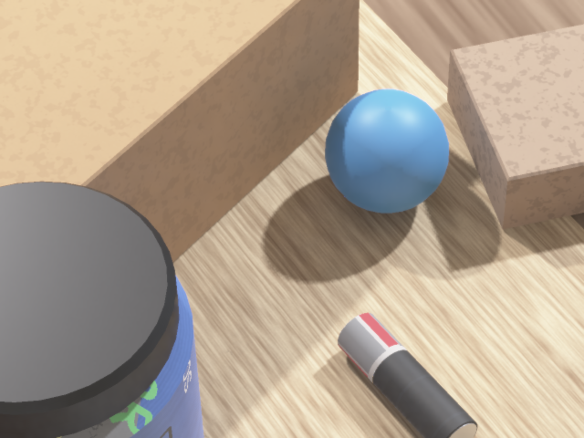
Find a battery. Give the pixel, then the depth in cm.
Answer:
(404, 380), 55.7 cm

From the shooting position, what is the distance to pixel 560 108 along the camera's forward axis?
611mm

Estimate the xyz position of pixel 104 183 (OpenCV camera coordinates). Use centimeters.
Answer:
(-5.4, -1.0, 54.7)

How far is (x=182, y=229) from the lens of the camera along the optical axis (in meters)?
0.60

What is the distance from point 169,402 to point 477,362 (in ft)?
0.50

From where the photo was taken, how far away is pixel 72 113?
557 mm

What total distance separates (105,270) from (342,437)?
136 millimetres

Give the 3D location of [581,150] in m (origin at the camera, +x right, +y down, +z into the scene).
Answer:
(0.092, -0.022, 0.599)

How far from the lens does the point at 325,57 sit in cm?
61.9

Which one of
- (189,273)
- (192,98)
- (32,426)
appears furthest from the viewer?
(189,273)

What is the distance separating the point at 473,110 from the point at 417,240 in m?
0.05

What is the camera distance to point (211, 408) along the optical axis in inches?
22.38

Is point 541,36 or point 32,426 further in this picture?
point 541,36

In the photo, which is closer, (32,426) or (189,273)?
(32,426)

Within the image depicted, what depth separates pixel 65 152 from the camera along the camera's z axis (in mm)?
547

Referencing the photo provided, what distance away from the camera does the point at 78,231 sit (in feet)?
1.50

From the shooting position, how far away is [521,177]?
1.946 ft

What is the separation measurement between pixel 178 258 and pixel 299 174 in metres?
0.05
